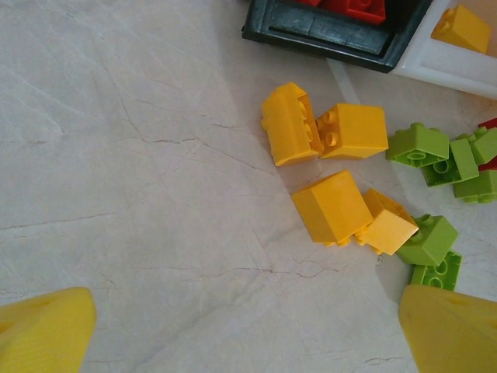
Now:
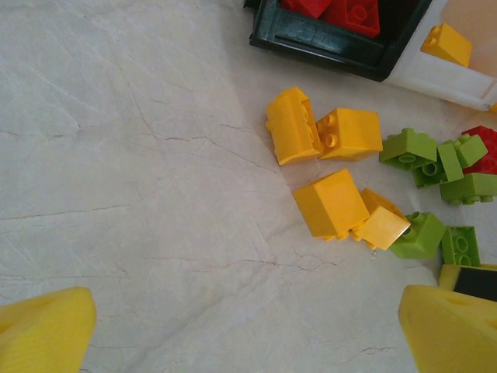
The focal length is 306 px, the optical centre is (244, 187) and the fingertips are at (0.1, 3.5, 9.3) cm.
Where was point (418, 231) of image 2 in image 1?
[427, 235]
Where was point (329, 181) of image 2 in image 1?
[329, 183]
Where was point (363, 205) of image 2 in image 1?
[366, 209]
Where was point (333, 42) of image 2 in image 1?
[333, 31]
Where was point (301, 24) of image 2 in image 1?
[298, 13]
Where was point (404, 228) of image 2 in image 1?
[412, 231]
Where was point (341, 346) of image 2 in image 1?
[343, 356]
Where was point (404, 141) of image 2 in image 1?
[414, 137]
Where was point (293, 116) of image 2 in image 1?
[289, 115]
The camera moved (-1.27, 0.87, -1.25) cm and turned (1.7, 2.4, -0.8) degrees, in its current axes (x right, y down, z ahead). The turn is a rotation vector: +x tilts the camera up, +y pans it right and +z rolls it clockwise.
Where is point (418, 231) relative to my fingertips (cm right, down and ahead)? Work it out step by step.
Same point in image 1: (427, 235)
Lens distortion: small
Without the rotation = (427, 235) rotated by (-1.7, -2.4, 0.8) degrees = (410, 246)
Parallax in y = 246 - 231 = 15 px
Pixels from centre = 246 - 187 = 59 px
Depth = (focal length × move down - pixels from centre × move ahead) / parallax = (306 × 0.87 - 59 × (-1.25)) / 15 = (266.22 - (-73.75)) / 15 = 339.97 / 15 = 22.7 cm
Right of the camera ≈ 13.1 cm
Down from the camera ≈ 3.3 cm
From the fingertips = (right, down, depth) - fingertips = (13.1, 3.3, 22.7) - (0.1, 3.5, 9.3) = (13.0, -0.2, 13.4) cm
Between the fingers? no
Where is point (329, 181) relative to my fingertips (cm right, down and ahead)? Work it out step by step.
Same point in image 1: (329, 183)
Lens distortion: small
Without the rotation = (329, 183) rotated by (-1.7, -2.4, 0.8) degrees = (315, 193)
Parallax in x = 315 - 329 = -14 px
Pixels from centre = 315 - 244 = 71 px
Depth = (focal length × move right - pixels from centre × move ahead) / parallax = (306 × (-1.27) - 71 × (-1.25)) / (-14) = (-388.62 - (-88.75)) / (-14) = -299.87 / (-14) = 21.4 cm
Right of the camera = (x - centre x) × depth / focal length = (329 - 244) × 21.4 / 306 = 5.9 cm
Down from the camera = (y - centre y) × depth / focal length = (181 - 187) × 21.4 / 306 = -0.4 cm
From the fingertips = (right, down, depth) - fingertips = (5.9, -0.4, 21.4) - (0.1, 3.5, 9.3) = (5.8, -3.9, 12.1) cm
Between the fingers? no
